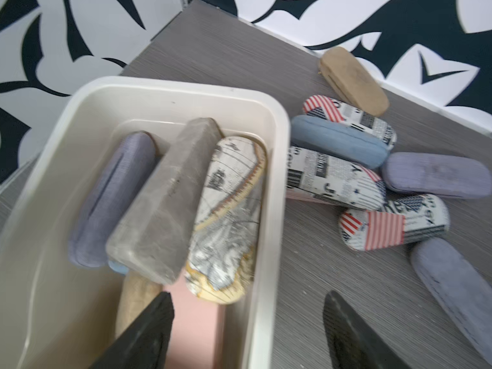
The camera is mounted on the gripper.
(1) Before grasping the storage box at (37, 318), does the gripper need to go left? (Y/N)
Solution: Y
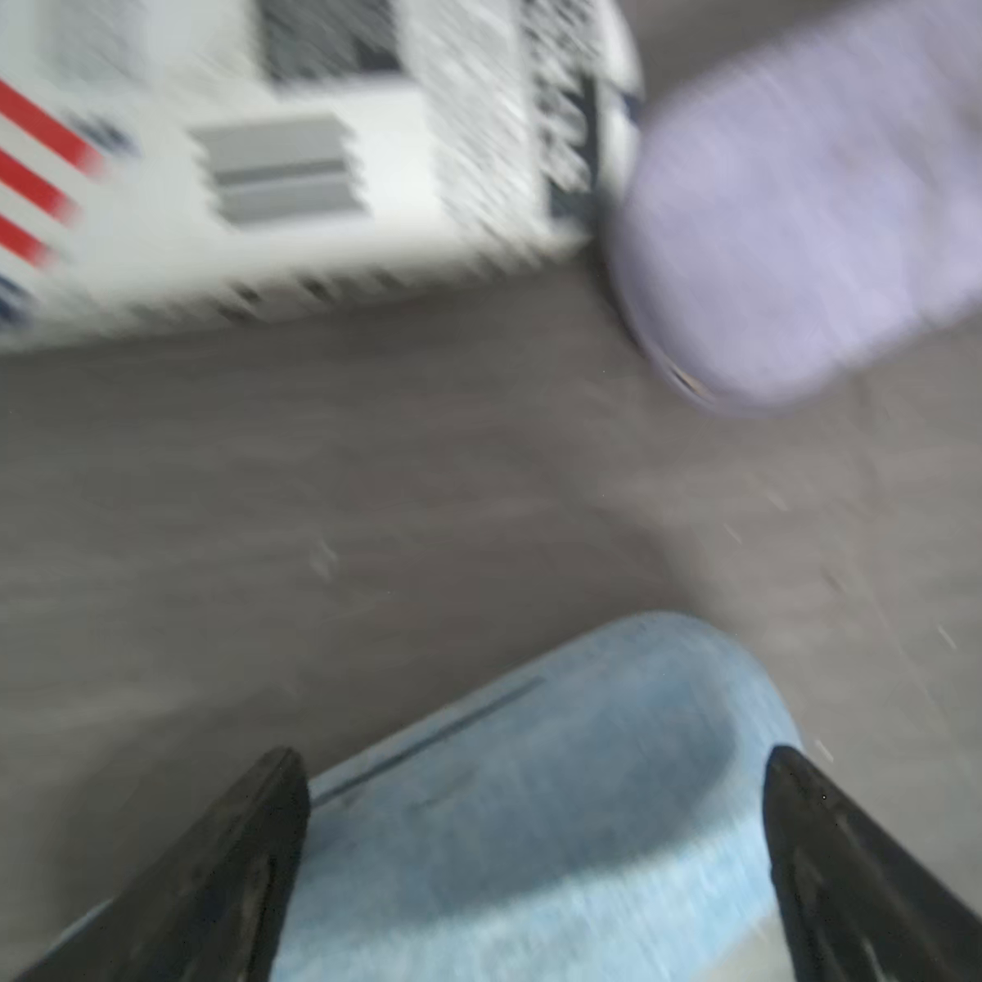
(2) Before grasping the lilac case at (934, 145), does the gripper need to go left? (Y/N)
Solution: N
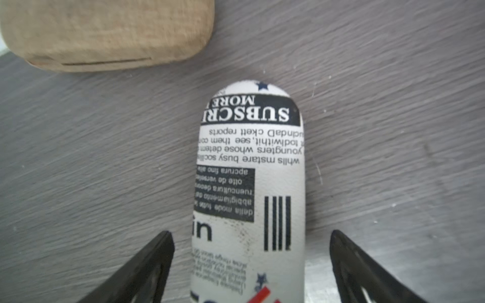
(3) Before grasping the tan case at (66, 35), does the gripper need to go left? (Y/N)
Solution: Y
